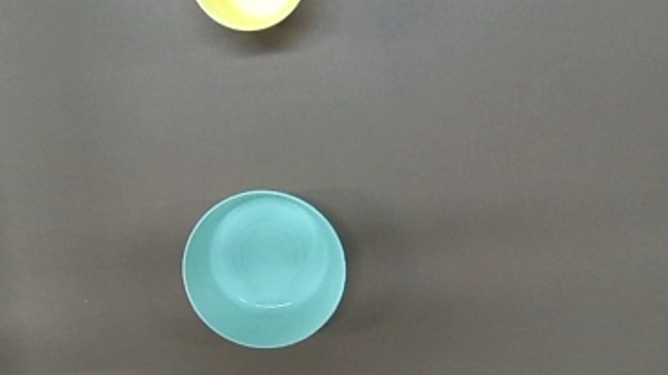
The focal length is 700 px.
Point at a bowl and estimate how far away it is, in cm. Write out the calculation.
Pixel: (261, 269)
Edge pixels: (182, 270), (346, 270)
Size in the image = 346 - 182 = 164 px
Actual size ≈ 12.3 cm
Depth = focal length * actual size / size in the image = 700 * 12.3 / 164 = 52.5 cm
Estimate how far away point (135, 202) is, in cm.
55.0
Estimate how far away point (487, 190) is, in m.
0.542
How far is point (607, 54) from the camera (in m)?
0.525
